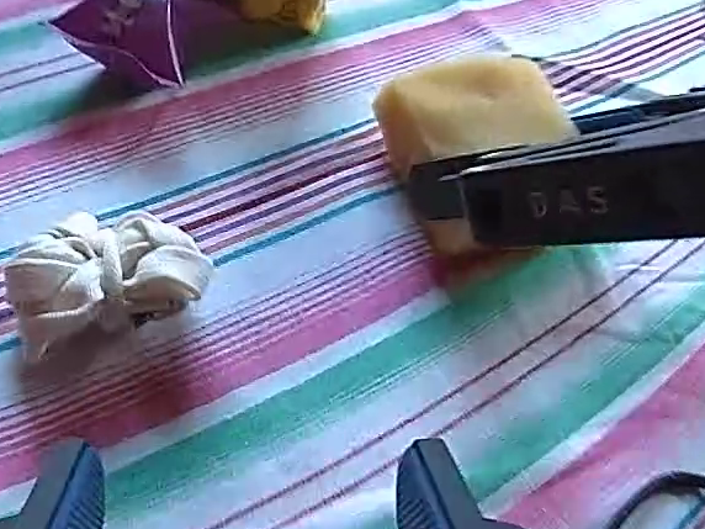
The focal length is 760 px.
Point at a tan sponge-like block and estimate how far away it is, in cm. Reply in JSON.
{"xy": [481, 102], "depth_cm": 24.1}
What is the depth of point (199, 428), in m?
0.20
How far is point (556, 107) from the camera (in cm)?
24.2
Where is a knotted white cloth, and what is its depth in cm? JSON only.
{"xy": [125, 275], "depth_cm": 20.0}
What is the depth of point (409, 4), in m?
0.33
